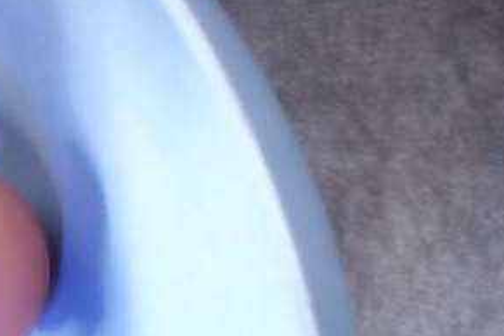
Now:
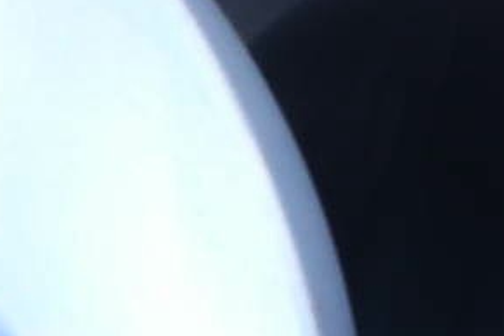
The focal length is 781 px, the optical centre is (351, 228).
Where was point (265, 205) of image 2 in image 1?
moved
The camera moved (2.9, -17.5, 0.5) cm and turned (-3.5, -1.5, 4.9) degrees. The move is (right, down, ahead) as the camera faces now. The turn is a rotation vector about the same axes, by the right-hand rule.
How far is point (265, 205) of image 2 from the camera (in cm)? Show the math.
Match in image 1: it moved, so can't triangulate
Depth ~ 9.3 cm
